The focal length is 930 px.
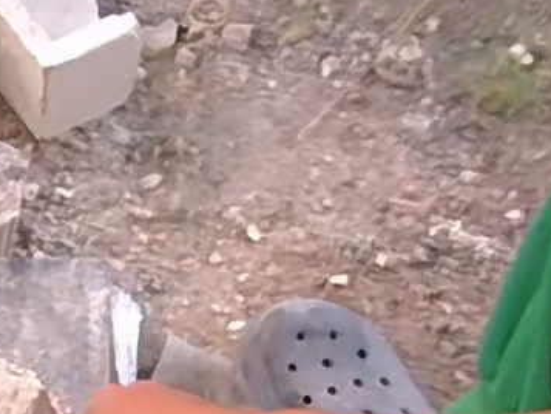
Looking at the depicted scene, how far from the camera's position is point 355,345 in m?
0.687

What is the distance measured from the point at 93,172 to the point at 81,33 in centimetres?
12.0

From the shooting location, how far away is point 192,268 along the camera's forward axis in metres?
0.770

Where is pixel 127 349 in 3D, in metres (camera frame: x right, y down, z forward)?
(-0.113, 0.109, 0.699)

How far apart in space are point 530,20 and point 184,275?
0.410 meters

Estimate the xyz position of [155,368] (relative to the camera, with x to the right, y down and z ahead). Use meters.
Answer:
(-0.093, 0.125, 0.713)

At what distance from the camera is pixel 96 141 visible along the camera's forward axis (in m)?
0.814

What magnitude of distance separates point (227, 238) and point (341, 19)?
25.7 cm

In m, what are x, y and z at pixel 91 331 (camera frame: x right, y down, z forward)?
(-0.129, 0.087, 0.642)

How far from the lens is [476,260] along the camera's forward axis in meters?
0.811

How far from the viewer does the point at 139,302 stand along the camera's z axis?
2.429ft

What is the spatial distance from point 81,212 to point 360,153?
0.253m

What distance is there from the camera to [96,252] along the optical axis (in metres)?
0.762

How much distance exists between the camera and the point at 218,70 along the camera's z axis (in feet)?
2.850

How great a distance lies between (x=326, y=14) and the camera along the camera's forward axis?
0.915m

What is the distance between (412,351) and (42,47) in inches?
14.82

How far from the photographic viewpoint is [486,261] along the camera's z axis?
812 mm

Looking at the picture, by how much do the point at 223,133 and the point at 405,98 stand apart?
169 mm
